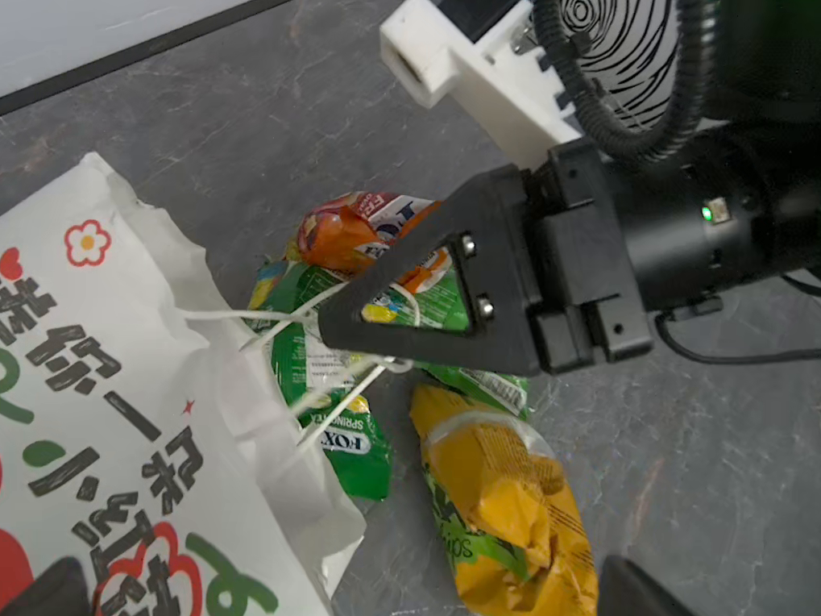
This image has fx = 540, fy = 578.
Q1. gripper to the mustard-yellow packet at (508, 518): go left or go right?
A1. Right.

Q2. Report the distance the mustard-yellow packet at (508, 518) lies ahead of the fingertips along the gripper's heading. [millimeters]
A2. 118 mm.

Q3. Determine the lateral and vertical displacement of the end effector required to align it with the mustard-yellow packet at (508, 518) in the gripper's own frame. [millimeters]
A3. Right 78 mm, down 127 mm.

